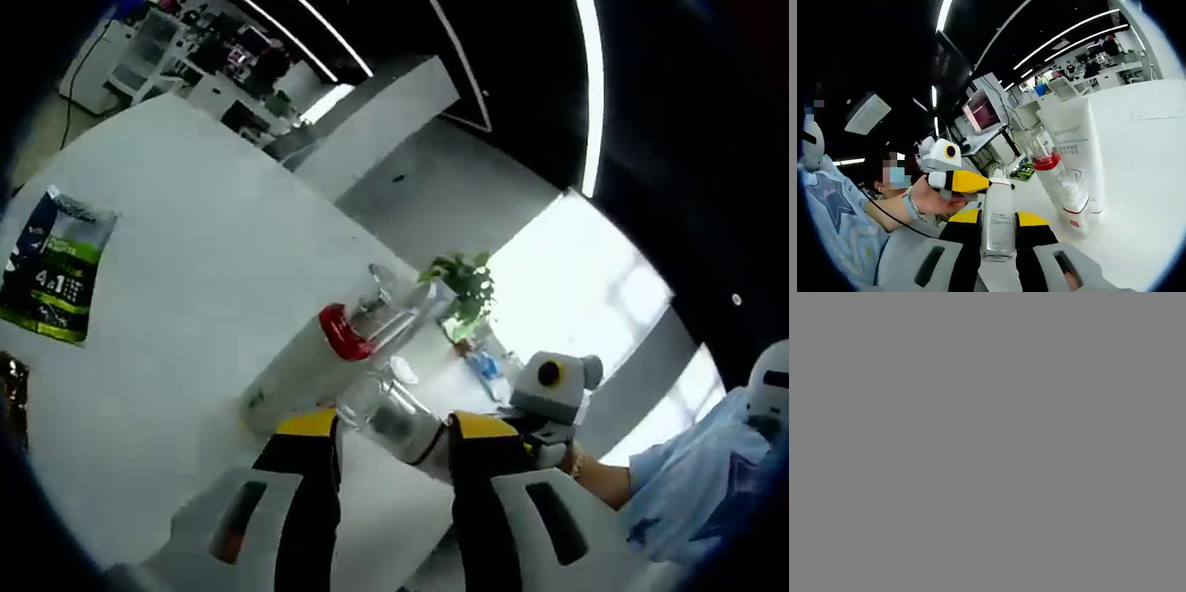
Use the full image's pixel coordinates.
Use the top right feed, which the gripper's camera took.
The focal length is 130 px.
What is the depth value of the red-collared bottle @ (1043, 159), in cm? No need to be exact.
Approximately 16 cm.
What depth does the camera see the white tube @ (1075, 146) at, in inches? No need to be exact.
Somewhere near 4 in.
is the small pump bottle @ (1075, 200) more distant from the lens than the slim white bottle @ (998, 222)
yes
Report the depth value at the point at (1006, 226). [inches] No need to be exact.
The point at (1006, 226) sits about 4 in away.
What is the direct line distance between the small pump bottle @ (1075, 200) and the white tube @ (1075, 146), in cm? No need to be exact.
approx 6 cm
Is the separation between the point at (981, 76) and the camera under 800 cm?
yes
